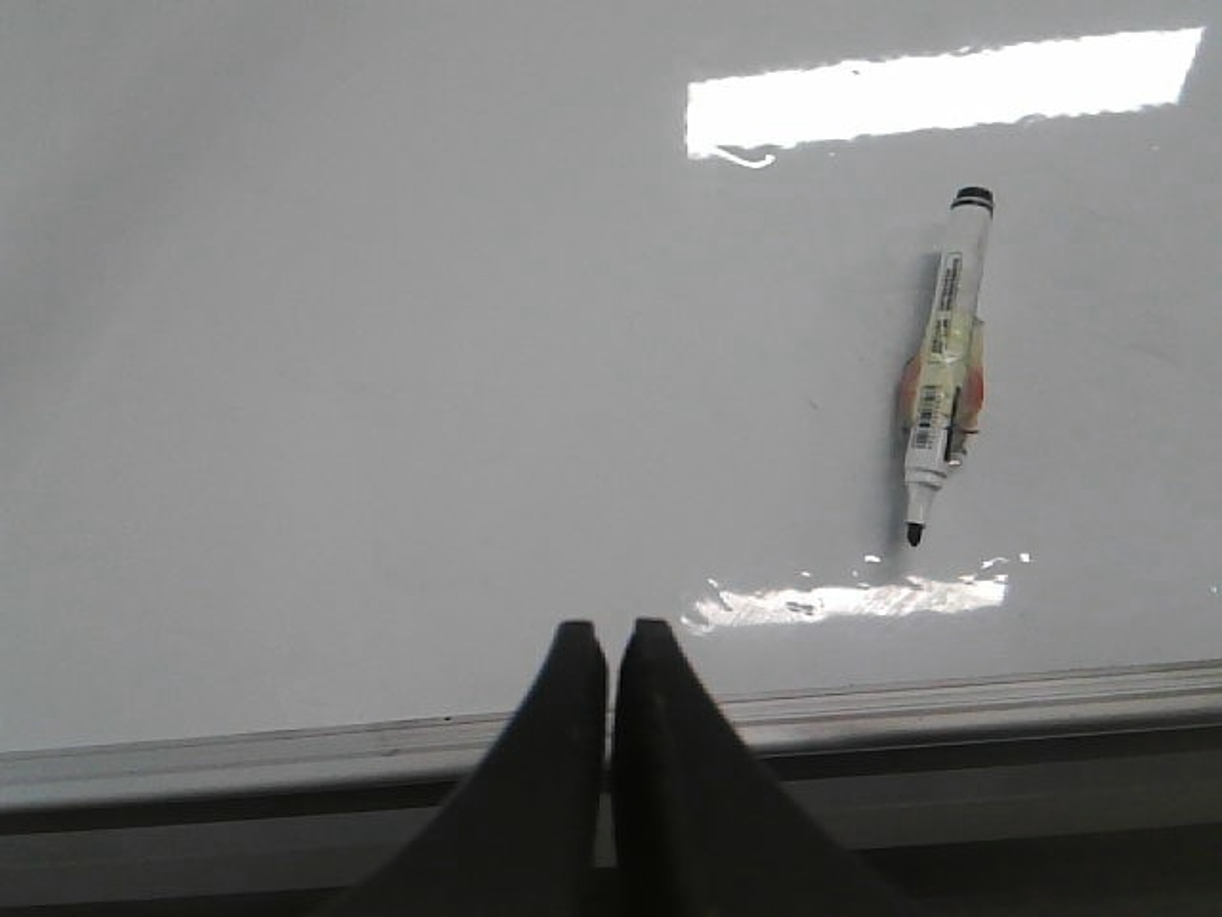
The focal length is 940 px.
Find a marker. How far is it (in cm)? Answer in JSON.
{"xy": [944, 377], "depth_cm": 33.9}
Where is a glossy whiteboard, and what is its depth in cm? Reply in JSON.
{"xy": [413, 354], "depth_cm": 37.1}
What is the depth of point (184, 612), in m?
0.344
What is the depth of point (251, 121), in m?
0.406
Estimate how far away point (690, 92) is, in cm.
40.1
